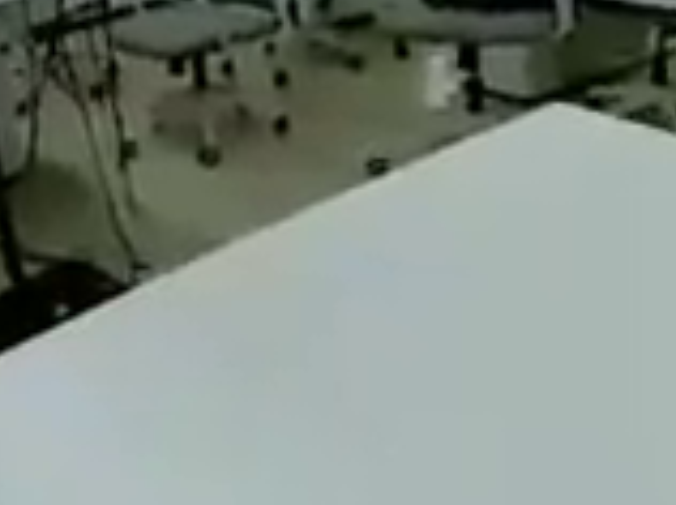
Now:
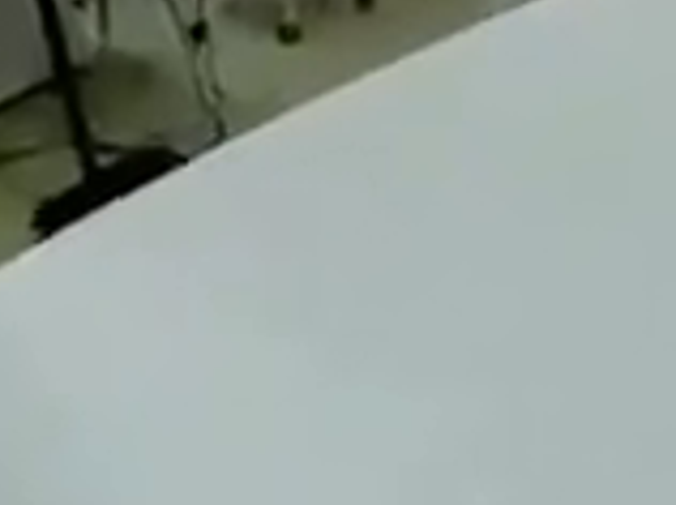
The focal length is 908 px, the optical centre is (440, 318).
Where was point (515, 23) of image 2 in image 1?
[318, 216]
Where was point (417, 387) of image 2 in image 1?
[174, 491]
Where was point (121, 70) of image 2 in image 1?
[49, 181]
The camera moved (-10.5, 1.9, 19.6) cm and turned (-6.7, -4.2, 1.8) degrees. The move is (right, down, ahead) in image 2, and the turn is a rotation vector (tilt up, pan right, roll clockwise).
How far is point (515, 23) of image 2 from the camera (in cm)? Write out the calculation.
Match in image 1: (318, 216)
Lens distortion: too large to triangulate
Estimated depth ≈ 59.3 cm
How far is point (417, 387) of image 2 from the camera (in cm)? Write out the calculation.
Match in image 1: (174, 491)
Lens distortion: too large to triangulate
Estimated depth ≈ 32.2 cm
